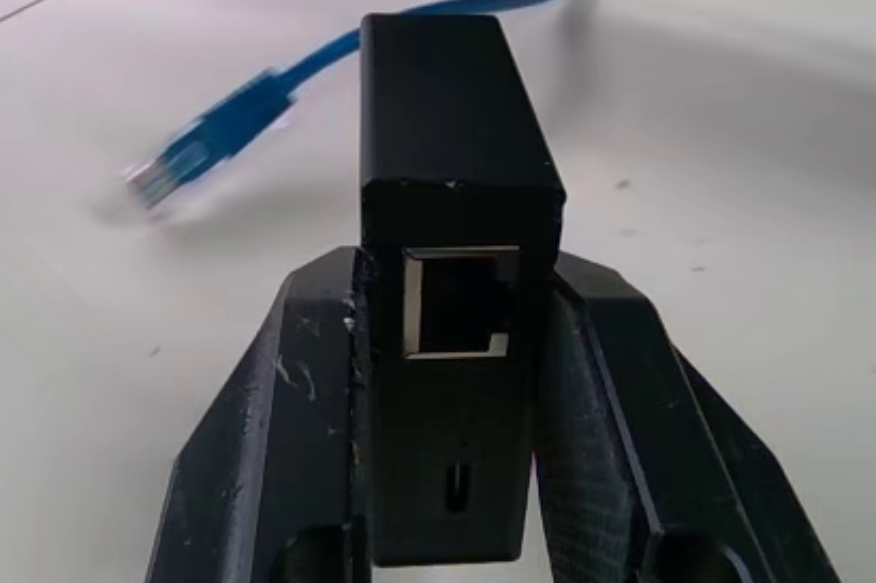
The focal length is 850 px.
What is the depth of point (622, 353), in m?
0.072
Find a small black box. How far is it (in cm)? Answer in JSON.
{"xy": [462, 193], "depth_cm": 8.0}
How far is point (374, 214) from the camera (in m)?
0.082
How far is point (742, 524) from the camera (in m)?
0.060
